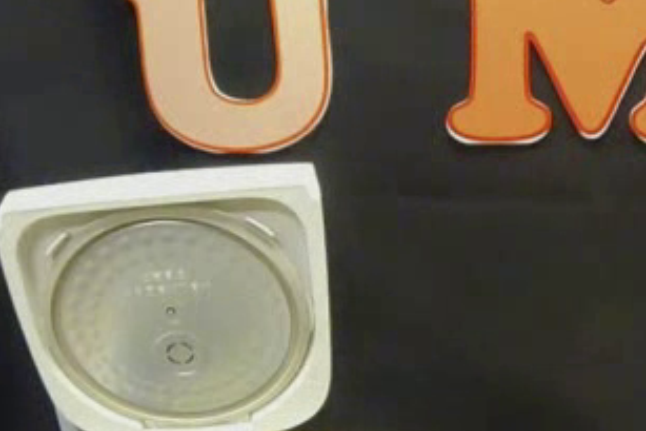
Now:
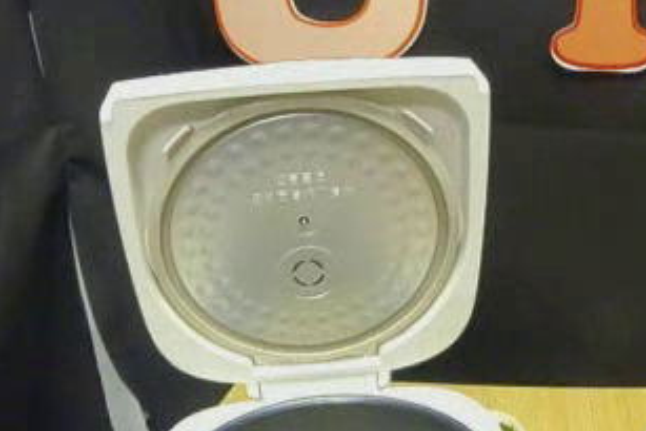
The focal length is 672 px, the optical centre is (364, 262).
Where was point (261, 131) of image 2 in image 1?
[127, 236]
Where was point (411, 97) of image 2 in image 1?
[254, 205]
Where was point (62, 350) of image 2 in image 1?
[18, 397]
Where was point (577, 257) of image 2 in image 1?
[478, 319]
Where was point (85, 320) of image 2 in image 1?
hidden
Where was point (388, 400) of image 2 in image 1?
out of view
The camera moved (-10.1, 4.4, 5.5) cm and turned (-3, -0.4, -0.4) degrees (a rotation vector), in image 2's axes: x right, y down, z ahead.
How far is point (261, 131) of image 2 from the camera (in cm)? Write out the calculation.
In image 1: (127, 236)
Lens distortion: too large to triangulate
Estimated depth ~ 39.5 cm
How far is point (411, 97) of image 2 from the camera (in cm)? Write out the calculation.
In image 1: (254, 205)
Lens distortion: too large to triangulate
Estimated depth ~ 38.6 cm
